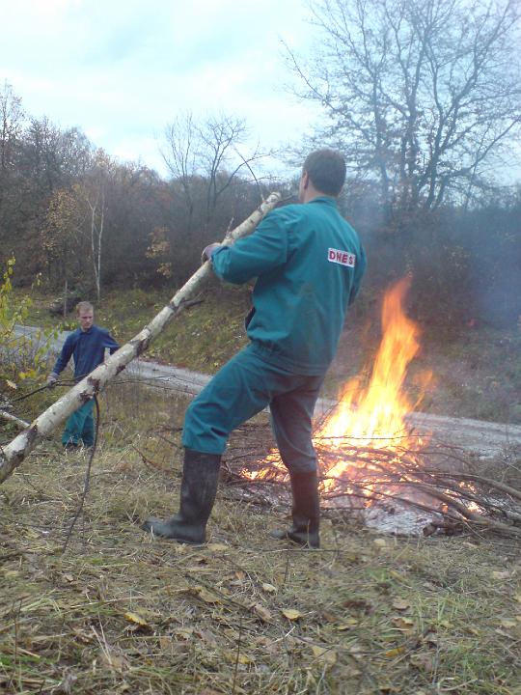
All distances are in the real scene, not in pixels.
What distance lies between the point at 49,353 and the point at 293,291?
722 cm

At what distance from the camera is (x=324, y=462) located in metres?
5.07

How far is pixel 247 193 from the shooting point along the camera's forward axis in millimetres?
20812

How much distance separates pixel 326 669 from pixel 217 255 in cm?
203

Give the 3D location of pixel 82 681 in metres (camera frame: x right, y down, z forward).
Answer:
(-0.55, 1.03, 1.98)

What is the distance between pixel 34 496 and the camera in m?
3.77

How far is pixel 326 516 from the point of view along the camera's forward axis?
4363 mm

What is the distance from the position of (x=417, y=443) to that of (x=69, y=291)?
24.3 meters

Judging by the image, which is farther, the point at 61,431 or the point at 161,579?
the point at 61,431

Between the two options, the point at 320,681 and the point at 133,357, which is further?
the point at 133,357

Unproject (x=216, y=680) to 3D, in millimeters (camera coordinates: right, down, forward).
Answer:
(-144, 1091, 2111)

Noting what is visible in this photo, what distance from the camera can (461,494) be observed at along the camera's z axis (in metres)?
4.62

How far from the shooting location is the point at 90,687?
6.43 ft

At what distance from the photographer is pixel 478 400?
1189 cm

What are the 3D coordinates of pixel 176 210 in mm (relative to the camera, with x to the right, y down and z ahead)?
(-3224, -5214, 24578)

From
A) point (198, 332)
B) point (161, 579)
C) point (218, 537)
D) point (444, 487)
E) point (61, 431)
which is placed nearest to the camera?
point (161, 579)

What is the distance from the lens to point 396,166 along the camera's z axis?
54.7 feet

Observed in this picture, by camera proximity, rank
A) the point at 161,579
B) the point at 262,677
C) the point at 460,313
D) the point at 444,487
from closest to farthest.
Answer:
the point at 262,677 < the point at 161,579 < the point at 444,487 < the point at 460,313

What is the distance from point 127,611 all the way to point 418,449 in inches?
148

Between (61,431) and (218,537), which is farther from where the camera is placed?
(61,431)

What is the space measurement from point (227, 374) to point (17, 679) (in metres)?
1.72

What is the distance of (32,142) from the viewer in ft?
111

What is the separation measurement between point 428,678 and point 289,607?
65cm
